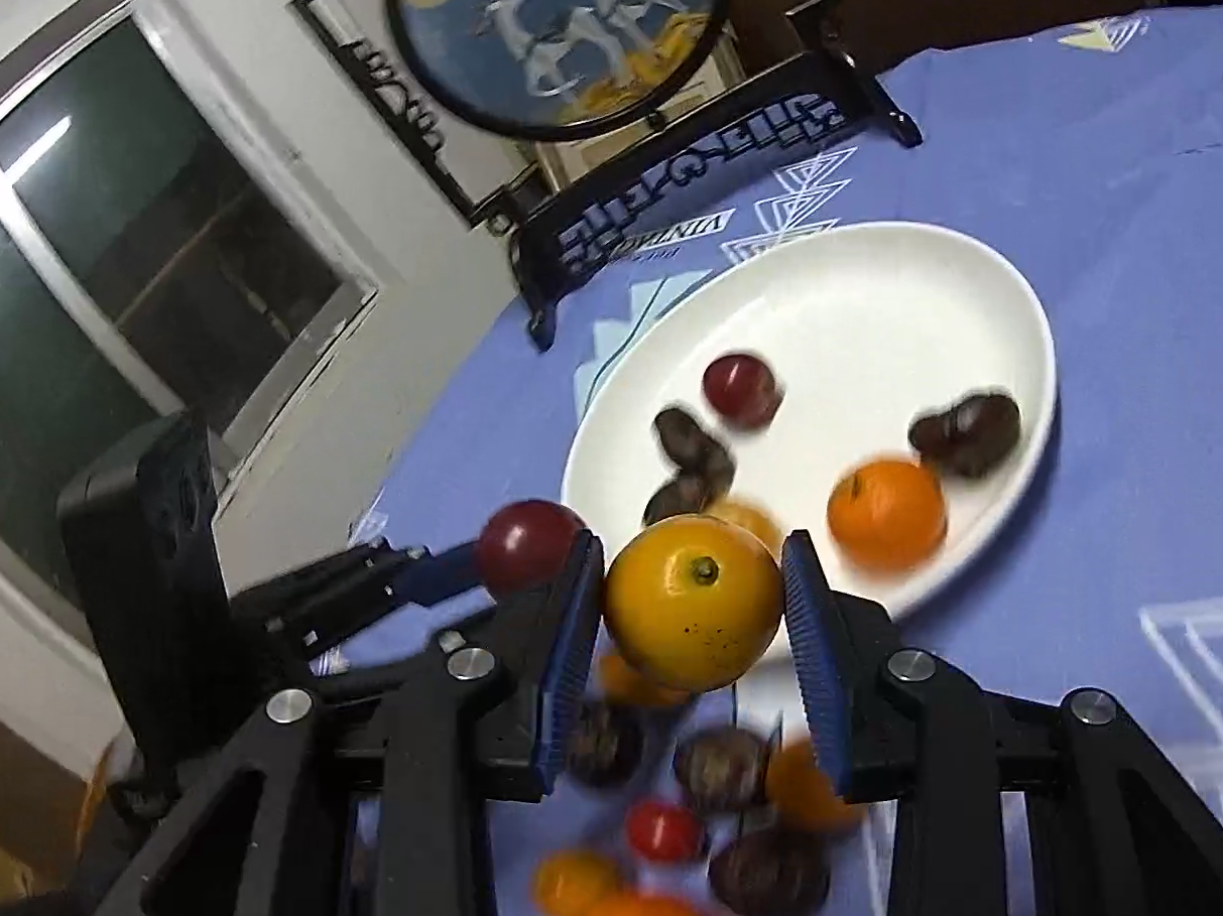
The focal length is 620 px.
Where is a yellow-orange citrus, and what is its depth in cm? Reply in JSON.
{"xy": [694, 602], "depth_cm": 10.4}
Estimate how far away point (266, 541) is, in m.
1.068
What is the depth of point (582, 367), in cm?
49.1
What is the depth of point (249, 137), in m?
1.090
